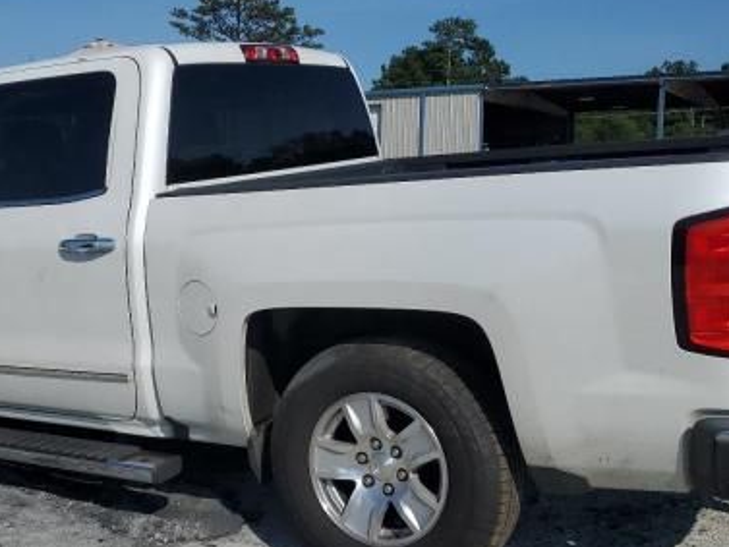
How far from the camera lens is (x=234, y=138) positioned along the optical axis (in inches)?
167

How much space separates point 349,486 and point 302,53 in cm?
225

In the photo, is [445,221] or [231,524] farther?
[231,524]

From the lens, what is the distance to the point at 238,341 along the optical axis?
11.5ft

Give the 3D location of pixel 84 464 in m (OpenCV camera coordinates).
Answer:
(-1.09, 0.74, 3.81)

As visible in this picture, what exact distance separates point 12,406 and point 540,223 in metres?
2.50

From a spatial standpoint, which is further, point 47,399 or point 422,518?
point 47,399

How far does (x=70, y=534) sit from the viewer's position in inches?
156

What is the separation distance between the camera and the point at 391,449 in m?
3.31

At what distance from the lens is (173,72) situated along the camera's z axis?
3937mm

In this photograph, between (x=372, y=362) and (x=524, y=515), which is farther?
(x=524, y=515)

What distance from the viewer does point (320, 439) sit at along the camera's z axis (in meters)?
3.41

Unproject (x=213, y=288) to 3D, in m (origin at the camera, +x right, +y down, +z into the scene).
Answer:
(-0.53, 0.05, 3.51)

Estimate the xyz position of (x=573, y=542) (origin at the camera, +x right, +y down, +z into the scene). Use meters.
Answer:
(0.80, 1.03, 3.90)

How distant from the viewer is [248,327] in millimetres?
3533

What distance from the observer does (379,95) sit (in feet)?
112

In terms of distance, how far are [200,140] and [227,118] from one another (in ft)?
0.70

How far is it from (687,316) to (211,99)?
2.16m

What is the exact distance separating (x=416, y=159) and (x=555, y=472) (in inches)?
91.1

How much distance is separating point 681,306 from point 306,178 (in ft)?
5.26

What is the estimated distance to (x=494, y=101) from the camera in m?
33.4
